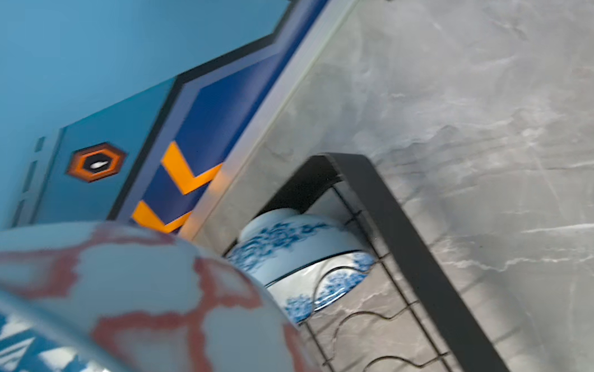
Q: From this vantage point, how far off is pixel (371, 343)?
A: 0.29 metres
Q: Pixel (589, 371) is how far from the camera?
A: 0.20 metres
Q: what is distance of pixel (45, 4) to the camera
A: 0.24 metres
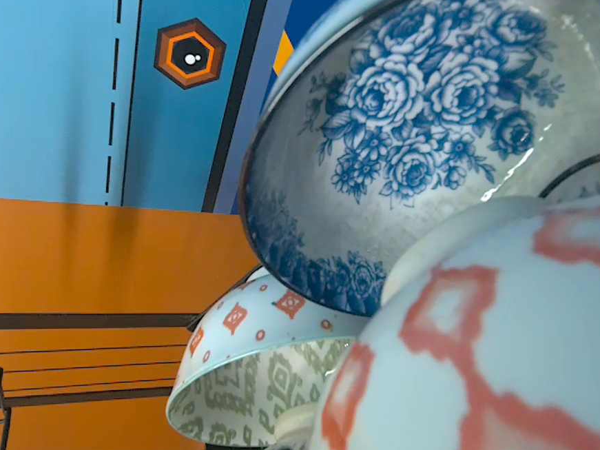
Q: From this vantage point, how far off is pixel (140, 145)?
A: 0.35 metres
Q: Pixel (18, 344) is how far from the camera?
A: 0.48 metres
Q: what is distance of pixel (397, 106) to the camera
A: 0.14 metres
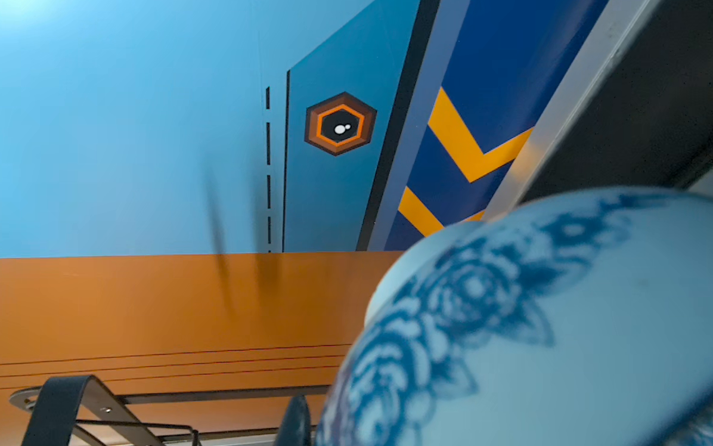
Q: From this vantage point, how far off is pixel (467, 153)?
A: 0.28 metres
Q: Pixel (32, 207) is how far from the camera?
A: 0.27 metres
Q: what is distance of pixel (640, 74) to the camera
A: 0.10 metres
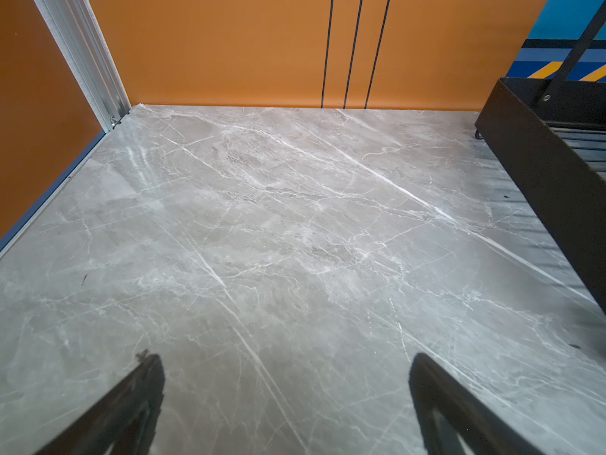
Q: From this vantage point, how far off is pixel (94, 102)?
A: 0.36 metres
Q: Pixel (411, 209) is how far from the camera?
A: 0.26 metres
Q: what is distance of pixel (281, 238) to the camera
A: 0.22 metres
